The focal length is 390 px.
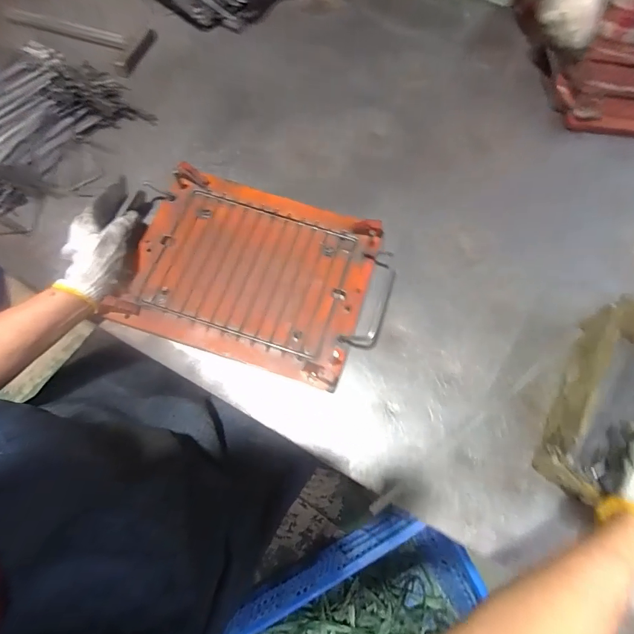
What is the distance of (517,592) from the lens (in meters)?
0.29

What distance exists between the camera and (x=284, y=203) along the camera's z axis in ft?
1.85

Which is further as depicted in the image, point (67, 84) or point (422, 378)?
point (67, 84)

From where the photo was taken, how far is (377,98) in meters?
0.67

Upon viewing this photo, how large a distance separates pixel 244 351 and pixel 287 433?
0.11 metres

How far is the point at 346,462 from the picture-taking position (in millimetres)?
463

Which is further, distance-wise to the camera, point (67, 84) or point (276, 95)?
point (276, 95)

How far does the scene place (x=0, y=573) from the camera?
0.653 feet

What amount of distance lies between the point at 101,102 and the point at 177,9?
285mm

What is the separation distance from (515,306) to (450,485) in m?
0.26

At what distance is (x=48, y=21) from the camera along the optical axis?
691 millimetres

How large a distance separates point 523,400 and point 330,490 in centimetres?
73.4

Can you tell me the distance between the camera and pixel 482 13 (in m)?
0.82

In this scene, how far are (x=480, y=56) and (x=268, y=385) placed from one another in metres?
0.73

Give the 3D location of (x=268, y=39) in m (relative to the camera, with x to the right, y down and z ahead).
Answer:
(-0.089, -0.505, 0.718)

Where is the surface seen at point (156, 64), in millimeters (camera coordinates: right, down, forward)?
(-279, -439, 684)

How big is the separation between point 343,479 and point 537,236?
795mm

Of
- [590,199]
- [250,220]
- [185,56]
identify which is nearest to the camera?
[250,220]

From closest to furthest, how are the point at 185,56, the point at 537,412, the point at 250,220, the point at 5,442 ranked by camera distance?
the point at 5,442
the point at 537,412
the point at 250,220
the point at 185,56

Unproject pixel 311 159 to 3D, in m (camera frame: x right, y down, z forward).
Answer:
(-0.009, -0.248, 0.621)

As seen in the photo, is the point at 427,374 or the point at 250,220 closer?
the point at 427,374

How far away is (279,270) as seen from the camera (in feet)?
1.75

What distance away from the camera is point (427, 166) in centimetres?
62.8
